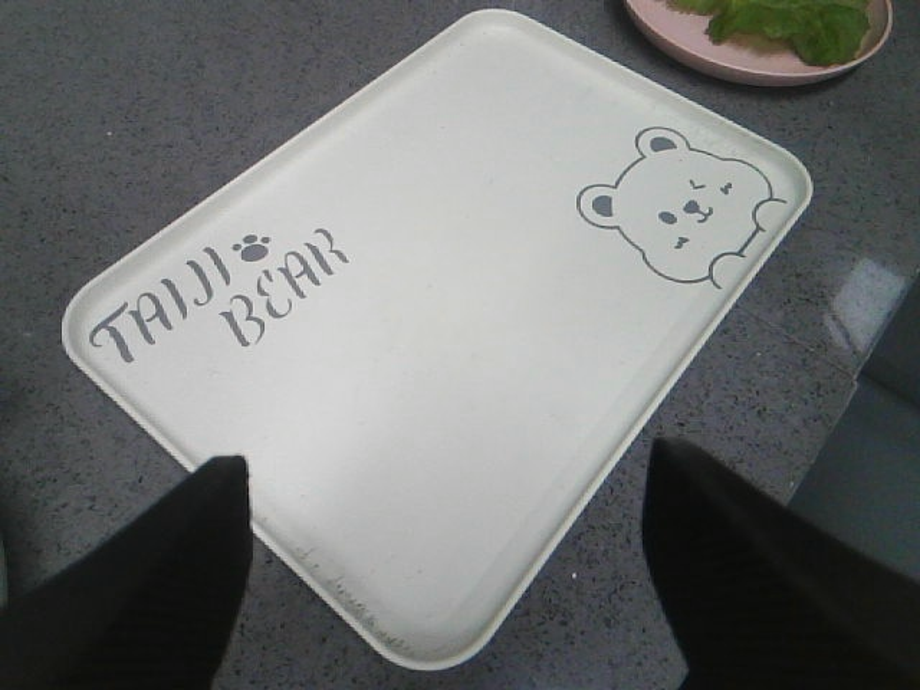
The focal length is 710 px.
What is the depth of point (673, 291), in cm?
39.9
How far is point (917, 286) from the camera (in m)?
0.41
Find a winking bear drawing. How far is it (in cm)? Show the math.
Location: (684, 204)
Opposite edges: (632, 164), (745, 250)
Apparent size = √((745 - 632)² + (250 - 164)²) = 142 px
Real size ≈ 8.7 cm
Depth = focal length · real size / apparent size = 710 · 8.7 / 142 = 43.5 cm
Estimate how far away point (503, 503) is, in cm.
32.9
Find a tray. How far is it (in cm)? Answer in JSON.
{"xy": [433, 312], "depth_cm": 38.6}
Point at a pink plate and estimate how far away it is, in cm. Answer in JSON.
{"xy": [765, 63], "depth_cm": 50.9}
